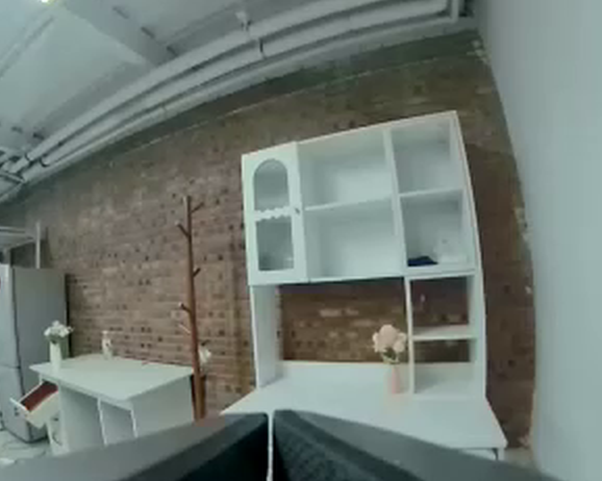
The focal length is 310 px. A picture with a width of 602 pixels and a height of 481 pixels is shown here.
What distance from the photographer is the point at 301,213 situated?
1.40m

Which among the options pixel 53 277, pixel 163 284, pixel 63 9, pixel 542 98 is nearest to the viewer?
pixel 542 98

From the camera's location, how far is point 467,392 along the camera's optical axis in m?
1.14

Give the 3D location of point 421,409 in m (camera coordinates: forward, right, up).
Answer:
(1.063, 0.463, -0.624)

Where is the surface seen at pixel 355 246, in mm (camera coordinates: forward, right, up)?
(1555, 269, -30)

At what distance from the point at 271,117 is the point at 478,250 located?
138.5 cm

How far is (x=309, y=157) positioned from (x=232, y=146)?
65.0cm

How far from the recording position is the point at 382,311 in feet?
5.09

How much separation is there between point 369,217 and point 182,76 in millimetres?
1461

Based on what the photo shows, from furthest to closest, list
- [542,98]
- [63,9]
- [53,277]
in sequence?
[53,277] → [63,9] → [542,98]

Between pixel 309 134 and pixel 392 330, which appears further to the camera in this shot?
pixel 309 134

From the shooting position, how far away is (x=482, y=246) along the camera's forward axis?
1428 mm

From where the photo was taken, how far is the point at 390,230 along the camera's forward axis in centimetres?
150.2

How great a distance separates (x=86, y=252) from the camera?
2427mm

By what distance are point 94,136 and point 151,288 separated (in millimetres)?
1347

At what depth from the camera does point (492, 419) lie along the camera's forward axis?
0.90 metres

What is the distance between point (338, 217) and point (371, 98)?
71.3 centimetres

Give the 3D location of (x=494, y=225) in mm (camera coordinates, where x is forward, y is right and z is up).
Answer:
(1417, 934, 77)

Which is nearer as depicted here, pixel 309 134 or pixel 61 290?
pixel 309 134

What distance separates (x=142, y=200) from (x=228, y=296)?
106.2 centimetres

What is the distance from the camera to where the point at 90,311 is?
92.14 inches

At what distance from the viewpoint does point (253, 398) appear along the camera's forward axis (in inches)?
49.90

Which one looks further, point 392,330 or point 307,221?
point 307,221
